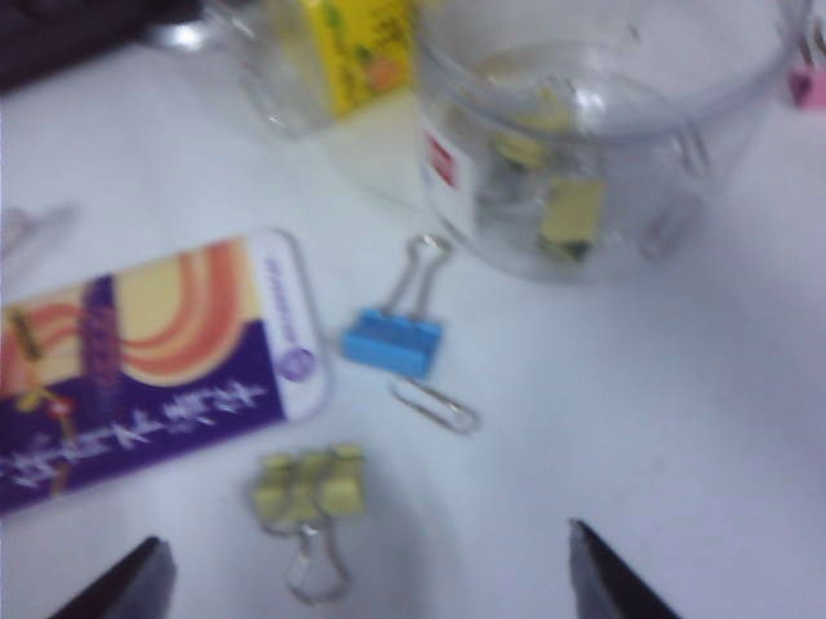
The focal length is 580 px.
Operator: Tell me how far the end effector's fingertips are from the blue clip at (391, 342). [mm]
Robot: 75 mm
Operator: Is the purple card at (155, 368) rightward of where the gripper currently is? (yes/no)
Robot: no
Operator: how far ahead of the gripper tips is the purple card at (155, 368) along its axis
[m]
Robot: 0.076 m
